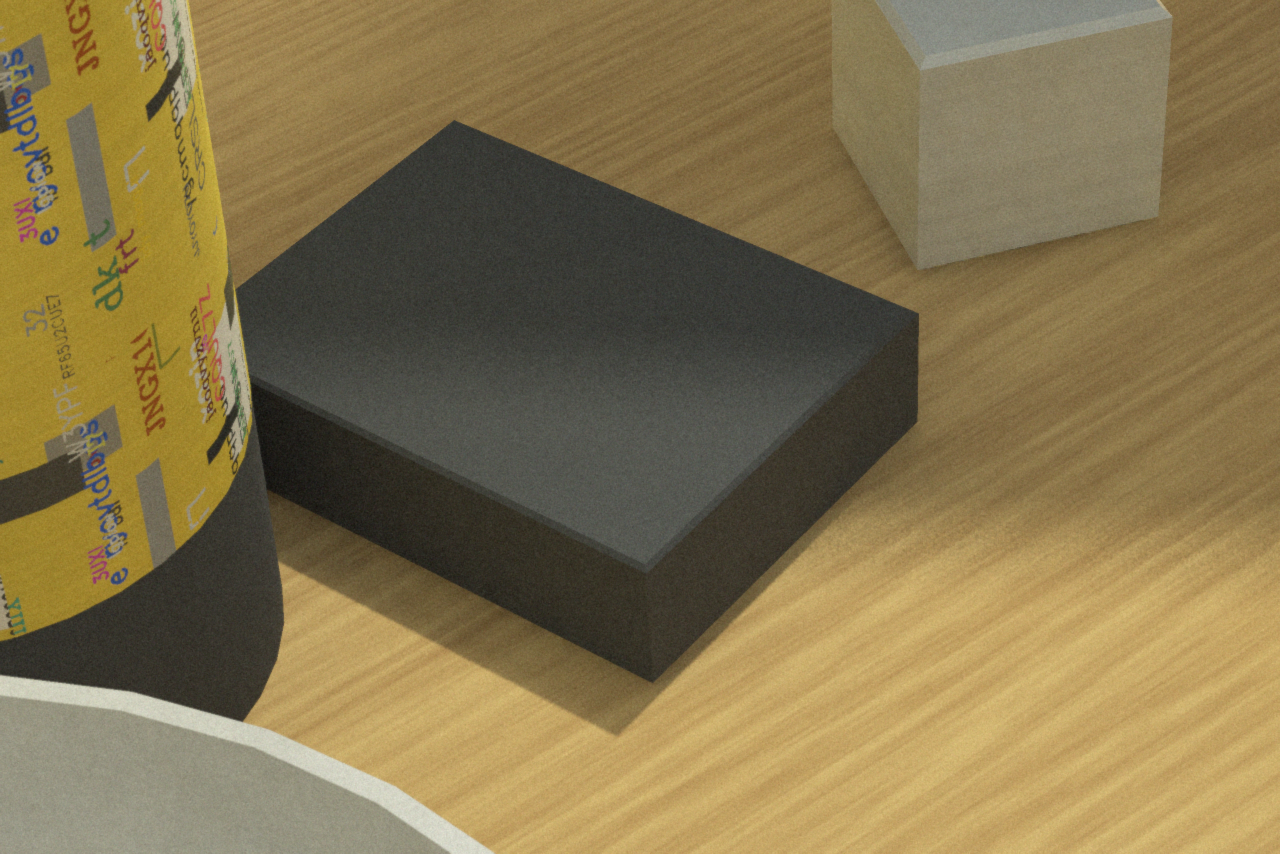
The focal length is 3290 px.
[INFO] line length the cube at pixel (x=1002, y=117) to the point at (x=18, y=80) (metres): 0.196
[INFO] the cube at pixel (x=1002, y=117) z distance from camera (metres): 0.531
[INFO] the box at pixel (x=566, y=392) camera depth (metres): 0.493
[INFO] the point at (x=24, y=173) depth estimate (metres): 0.394
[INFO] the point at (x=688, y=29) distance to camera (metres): 0.606
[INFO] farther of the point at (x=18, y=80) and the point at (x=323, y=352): point at (x=323, y=352)
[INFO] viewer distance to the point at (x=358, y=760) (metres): 0.470
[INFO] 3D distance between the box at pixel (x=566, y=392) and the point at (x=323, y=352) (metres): 0.039
